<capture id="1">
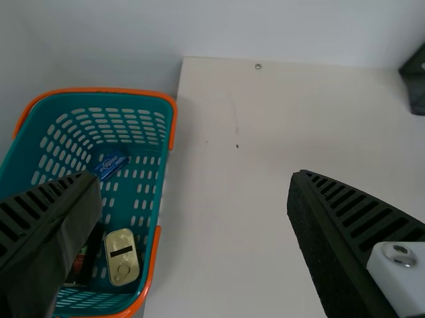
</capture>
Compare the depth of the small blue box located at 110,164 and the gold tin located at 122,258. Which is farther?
The small blue box.
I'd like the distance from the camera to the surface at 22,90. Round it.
54 cm.
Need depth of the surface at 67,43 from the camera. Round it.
57 cm.
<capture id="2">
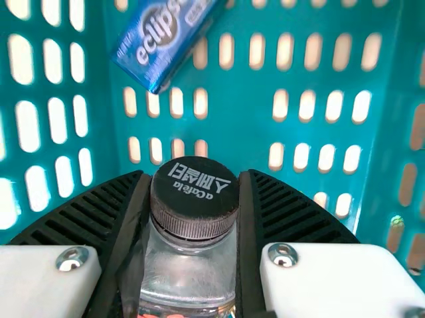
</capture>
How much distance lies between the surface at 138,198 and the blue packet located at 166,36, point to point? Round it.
10 cm.
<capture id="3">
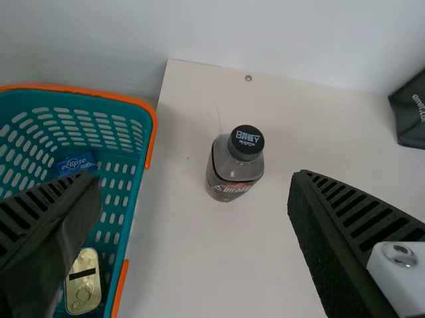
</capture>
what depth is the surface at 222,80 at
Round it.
53 cm.
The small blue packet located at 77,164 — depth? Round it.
54 cm.
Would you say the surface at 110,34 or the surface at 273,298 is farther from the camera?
The surface at 110,34.
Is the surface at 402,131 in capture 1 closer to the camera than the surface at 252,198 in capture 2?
Nope.
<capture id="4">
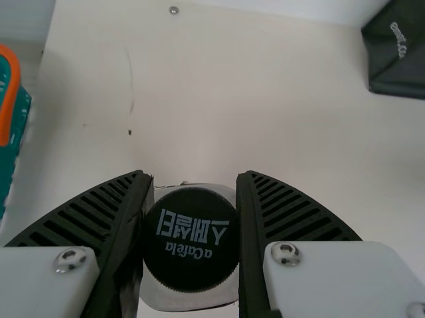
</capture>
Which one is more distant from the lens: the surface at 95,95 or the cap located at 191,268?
The surface at 95,95.
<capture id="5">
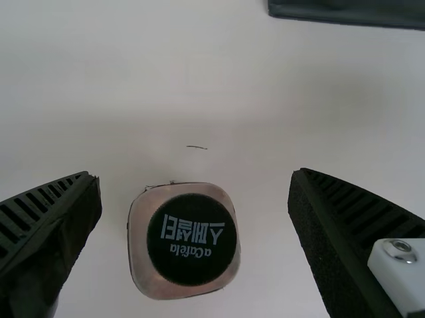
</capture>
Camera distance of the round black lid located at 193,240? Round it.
11 cm.
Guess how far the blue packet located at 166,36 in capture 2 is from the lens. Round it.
15 cm.
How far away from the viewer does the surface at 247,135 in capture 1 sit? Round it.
50 cm.
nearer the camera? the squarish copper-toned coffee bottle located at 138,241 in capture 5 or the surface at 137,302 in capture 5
The squarish copper-toned coffee bottle located at 138,241 in capture 5.
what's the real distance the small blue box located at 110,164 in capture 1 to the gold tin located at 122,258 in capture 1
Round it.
22 cm.
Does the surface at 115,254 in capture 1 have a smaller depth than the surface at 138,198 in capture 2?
Nope.
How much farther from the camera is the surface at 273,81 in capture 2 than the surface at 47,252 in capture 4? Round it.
11 cm.
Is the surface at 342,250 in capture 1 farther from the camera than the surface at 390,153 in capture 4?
Nope.
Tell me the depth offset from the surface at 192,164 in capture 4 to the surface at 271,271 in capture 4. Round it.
-28 cm.
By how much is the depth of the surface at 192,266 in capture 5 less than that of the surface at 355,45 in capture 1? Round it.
43 cm.
